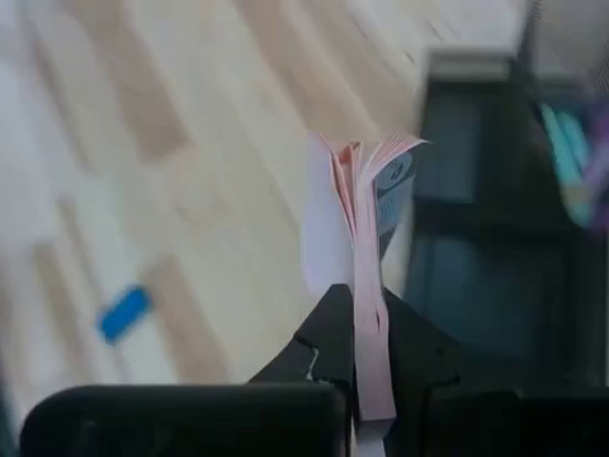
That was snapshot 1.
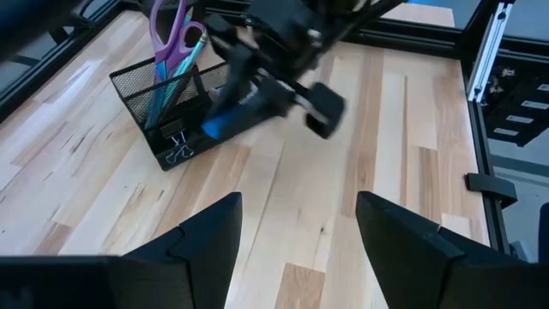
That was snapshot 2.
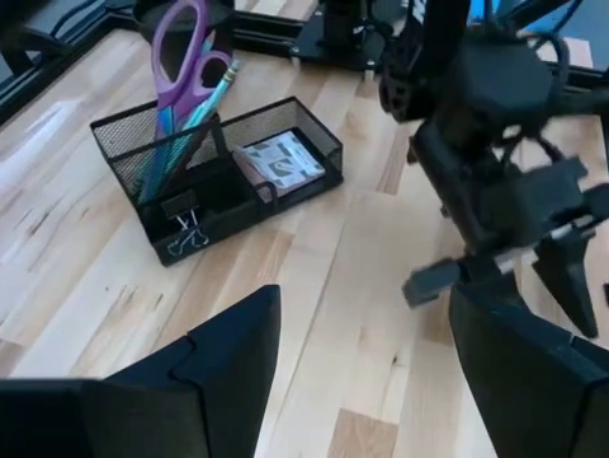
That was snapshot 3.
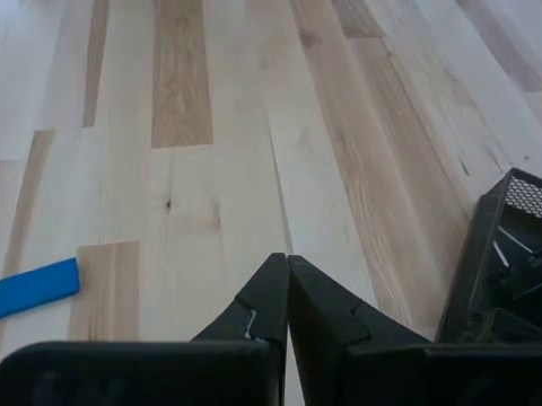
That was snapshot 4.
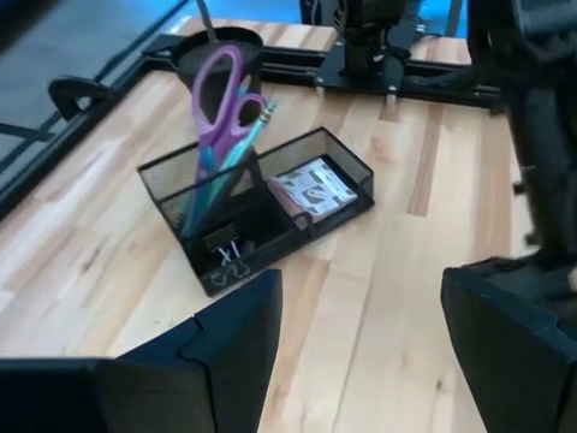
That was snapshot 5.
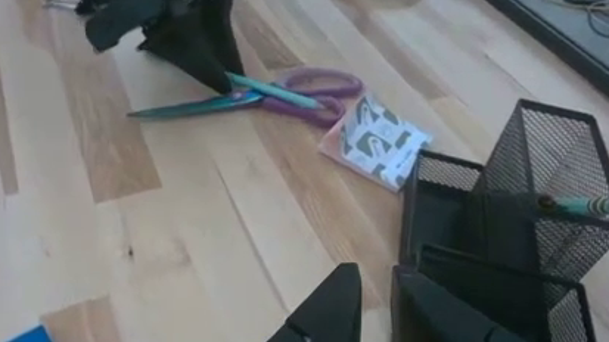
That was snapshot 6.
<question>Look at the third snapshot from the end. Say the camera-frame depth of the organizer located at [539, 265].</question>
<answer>9.0 inches.</answer>
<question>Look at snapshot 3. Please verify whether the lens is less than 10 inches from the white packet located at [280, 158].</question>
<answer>No.</answer>
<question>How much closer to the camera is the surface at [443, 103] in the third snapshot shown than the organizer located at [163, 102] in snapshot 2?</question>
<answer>3.1 inches.</answer>
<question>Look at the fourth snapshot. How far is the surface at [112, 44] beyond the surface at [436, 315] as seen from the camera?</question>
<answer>4.1 inches.</answer>
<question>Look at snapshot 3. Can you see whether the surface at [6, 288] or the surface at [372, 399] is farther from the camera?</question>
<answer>The surface at [6, 288].</answer>
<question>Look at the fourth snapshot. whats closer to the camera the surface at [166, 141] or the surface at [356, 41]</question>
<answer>The surface at [166, 141].</answer>
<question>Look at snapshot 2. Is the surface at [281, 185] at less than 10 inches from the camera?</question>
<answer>No.</answer>
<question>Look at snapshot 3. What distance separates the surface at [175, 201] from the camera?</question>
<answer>15.6 inches.</answer>
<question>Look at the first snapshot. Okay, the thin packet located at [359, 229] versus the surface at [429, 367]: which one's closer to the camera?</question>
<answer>The surface at [429, 367].</answer>
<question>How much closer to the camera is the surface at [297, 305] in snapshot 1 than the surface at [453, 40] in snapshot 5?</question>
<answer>13.4 inches.</answer>
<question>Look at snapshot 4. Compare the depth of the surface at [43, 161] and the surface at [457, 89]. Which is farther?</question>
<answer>The surface at [457, 89].</answer>
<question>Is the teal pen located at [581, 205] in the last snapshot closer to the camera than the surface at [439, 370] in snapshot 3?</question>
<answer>Yes.</answer>
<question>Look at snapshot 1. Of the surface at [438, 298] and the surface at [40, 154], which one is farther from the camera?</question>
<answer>The surface at [40, 154].</answer>
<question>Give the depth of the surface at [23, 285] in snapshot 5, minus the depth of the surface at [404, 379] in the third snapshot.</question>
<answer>4.4 inches.</answer>
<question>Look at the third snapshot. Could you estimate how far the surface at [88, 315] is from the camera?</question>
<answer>14.7 inches.</answer>
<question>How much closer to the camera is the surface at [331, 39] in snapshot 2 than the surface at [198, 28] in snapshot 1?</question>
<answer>2.2 inches.</answer>
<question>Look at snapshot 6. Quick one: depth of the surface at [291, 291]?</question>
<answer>12.1 inches.</answer>
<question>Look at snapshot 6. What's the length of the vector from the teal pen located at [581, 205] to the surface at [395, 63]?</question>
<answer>12.6 inches.</answer>
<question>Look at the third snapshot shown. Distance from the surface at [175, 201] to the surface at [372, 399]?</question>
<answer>9.8 inches.</answer>
